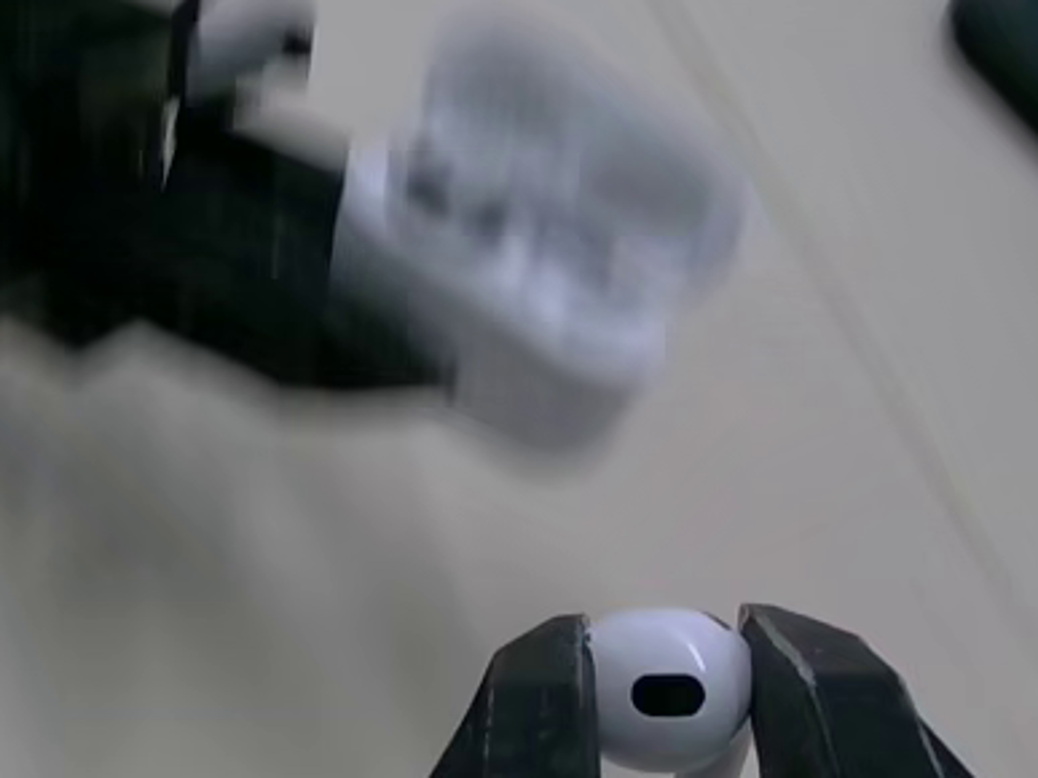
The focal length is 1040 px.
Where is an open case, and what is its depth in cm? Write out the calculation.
Pixel: (551, 210)
Edges: (413, 128), (665, 350)
Size in pixels = √((665 - 413)² + (350 - 128)²) = 336 px
True size ≈ 4.7 cm
Depth = focal length × true size / size in pixels = 1040 × 4.7 / 336 = 14.5 cm
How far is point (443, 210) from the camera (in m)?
0.145
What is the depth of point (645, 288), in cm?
14.8
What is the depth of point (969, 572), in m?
0.351
